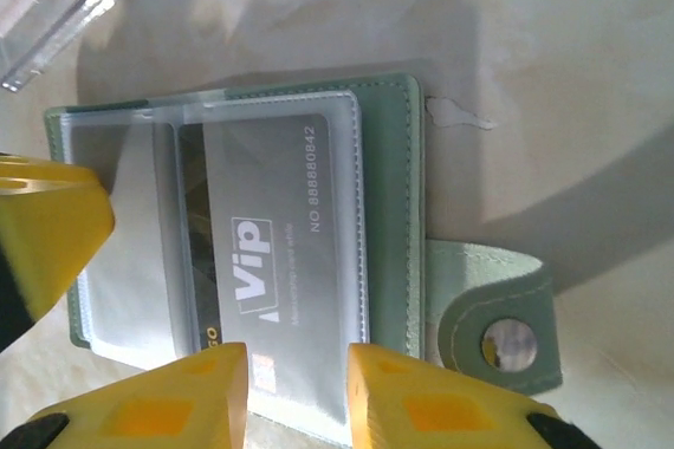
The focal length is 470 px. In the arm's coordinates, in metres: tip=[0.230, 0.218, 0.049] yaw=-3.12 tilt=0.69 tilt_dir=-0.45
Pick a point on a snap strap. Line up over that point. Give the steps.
Snap strap: pixel (496, 339)
Going straight down, the gripper lands at: (367, 316)
Gap right in the picture: about 0.030 m
Gap up in the picture: about 0.000 m
Picture right, in the arm's axes = (cos(yaw), sin(yaw)) = (cos(-3.12), sin(-3.12)) = (-1.000, -0.022)
Picture up, in the arm's axes = (-sin(yaw), cos(yaw)) = (0.022, -1.000)
Move = gap right * picture right + gap up * picture up = 0.030 * (-1.000, -0.022) + 0.000 * (0.022, -1.000) = (-0.030, -0.001) m
Target = tip + move = (0.230, 0.218) + (-0.030, -0.001) = (0.200, 0.217) m
Distance to move = sqrt((-0.030)^2 + (-0.001)^2) = 0.030 m
Lined up already (within 0.02 m)? 0.030 >= 0.02, so no
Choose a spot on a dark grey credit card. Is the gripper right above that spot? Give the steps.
Dark grey credit card: pixel (272, 243)
Going straight down, the gripper lands at: (367, 316)
Gap right in the picture: about -0.029 m
Gap up in the picture: about 0.015 m
Picture right, in the arm's axes = (cos(yaw), sin(yaw)) = (cos(-3.12), sin(-3.12)) = (-1.000, -0.022)
Picture up, in the arm's axes = (-sin(yaw), cos(yaw)) = (0.022, -1.000)
Move = gap right * picture right + gap up * picture up = -0.029 * (-1.000, -0.022) + 0.015 * (0.022, -1.000) = (0.029, -0.014) m
Target = tip + move = (0.230, 0.218) + (0.029, -0.014) = (0.259, 0.204) m
Distance to move = sqrt(0.029^2 + (-0.014)^2) = 0.032 m
Lined up (within 0.02 m)? 0.032 >= 0.02, so no
